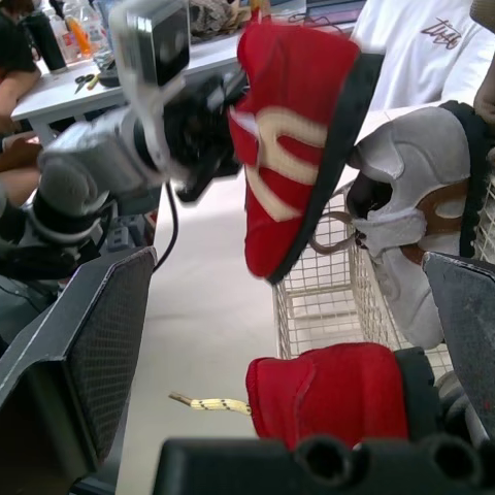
Can I get the width of the shoe at (296, 124)? (in centimetres) Answer in JSON.
Answer:
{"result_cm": 6.0}
